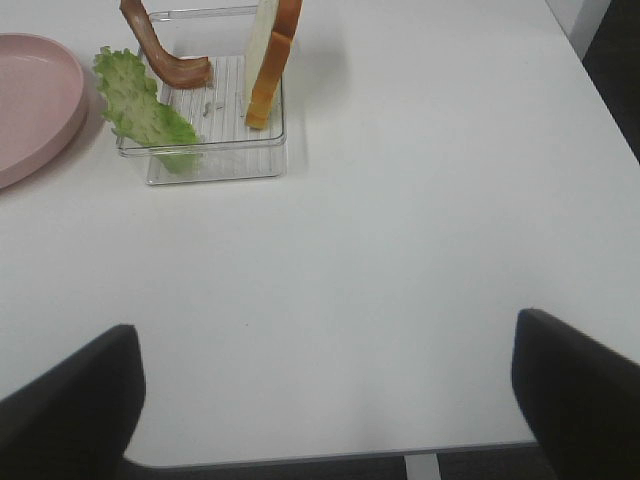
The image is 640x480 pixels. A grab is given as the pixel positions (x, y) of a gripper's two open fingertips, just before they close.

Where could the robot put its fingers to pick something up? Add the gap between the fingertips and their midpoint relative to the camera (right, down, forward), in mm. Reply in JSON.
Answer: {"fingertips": [[88, 110], [167, 102]], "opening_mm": 61, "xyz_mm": [-151, -90, 395]}

